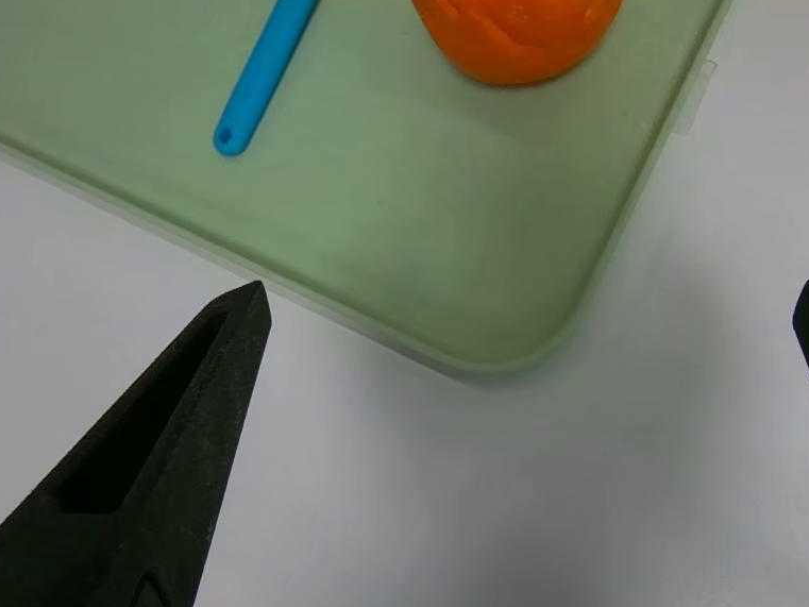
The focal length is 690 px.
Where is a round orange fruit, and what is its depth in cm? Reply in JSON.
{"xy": [515, 10], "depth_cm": 20.1}
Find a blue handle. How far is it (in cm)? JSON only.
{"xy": [262, 64], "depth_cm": 27.0}
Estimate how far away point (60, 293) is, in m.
0.277
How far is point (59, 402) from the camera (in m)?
0.266
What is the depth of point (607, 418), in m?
0.226
